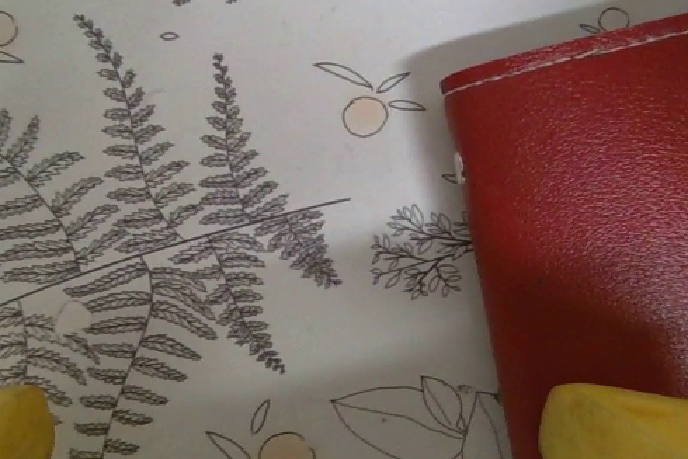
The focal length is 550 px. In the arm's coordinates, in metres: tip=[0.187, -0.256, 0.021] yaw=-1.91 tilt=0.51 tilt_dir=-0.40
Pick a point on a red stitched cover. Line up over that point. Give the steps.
Red stitched cover: pixel (605, 146)
Where the gripper would land: (318, 392)
Gap right in the picture: about 0.049 m
Gap up in the picture: about 0.044 m
Picture right, in the arm's axes = (cos(yaw), sin(yaw)) = (cos(-1.91), sin(-1.91)) = (-0.333, -0.943)
Picture up, in the arm's axes = (-sin(yaw), cos(yaw)) = (0.943, -0.333)
Move = gap right * picture right + gap up * picture up = 0.049 * (-0.333, -0.943) + 0.044 * (0.943, -0.333) = (0.025, -0.061) m
Goal = tip + move = (0.187, -0.256) + (0.025, -0.061) = (0.212, -0.317) m
Length of the move = sqrt(0.025^2 + (-0.061)^2) = 0.066 m
Already lined up (within 0.02 m)? 0.066 >= 0.02, so no
